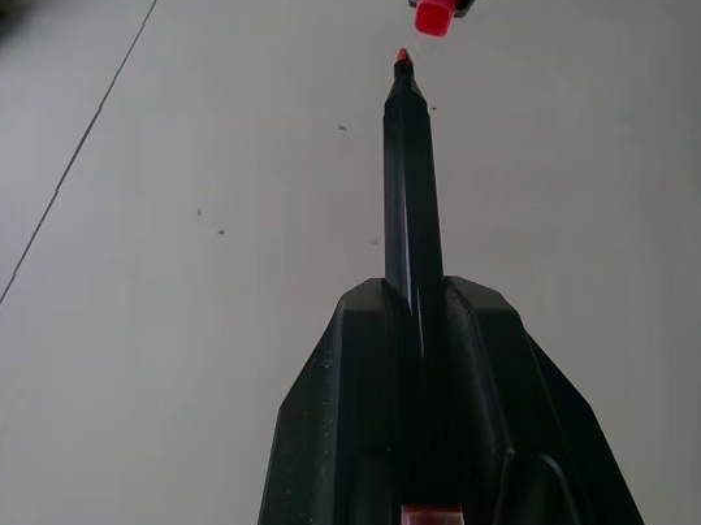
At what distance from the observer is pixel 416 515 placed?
0.074 m

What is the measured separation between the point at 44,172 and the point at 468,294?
28.0 cm

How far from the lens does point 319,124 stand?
25.1 cm

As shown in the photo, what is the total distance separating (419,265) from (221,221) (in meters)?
0.158

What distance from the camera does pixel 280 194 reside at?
0.234m

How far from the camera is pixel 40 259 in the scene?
9.83 inches

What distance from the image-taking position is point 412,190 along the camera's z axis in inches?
4.08

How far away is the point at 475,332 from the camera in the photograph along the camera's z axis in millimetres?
71

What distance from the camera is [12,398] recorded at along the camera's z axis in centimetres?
21.3

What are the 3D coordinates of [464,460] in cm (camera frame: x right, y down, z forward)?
(1.6, 2.7, 7.0)

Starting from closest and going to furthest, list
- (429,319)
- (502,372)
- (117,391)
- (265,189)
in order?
(502,372), (429,319), (117,391), (265,189)

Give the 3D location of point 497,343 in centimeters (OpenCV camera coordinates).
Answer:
(2.0, 1.1, 6.9)

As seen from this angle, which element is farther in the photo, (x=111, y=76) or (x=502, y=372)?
(x=111, y=76)

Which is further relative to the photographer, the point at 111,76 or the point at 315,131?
the point at 111,76

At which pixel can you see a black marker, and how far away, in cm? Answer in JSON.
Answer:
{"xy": [412, 190], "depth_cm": 10.4}

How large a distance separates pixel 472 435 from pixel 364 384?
0.016 metres

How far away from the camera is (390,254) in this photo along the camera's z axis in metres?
0.103
